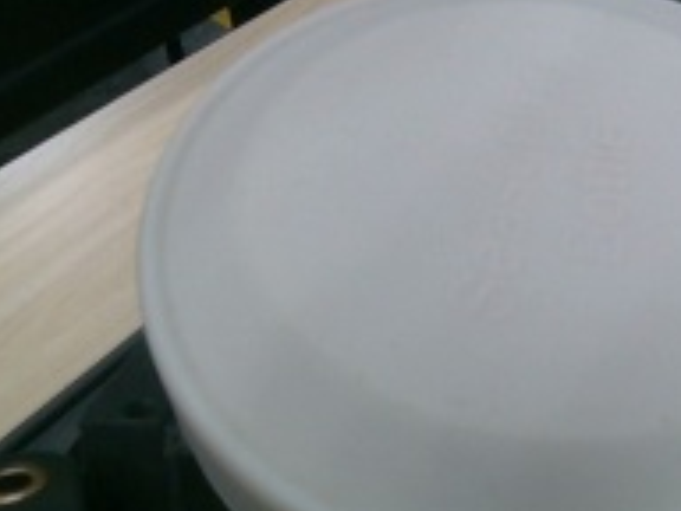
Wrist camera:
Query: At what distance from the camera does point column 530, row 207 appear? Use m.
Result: 0.067 m.
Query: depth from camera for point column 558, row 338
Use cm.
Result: 5.9 cm.
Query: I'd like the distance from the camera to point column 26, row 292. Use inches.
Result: 16.2 in.
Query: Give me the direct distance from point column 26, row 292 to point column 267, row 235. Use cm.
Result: 37.9 cm.
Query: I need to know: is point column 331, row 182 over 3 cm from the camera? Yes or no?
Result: Yes.
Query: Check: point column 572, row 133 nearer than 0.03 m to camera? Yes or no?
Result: No.
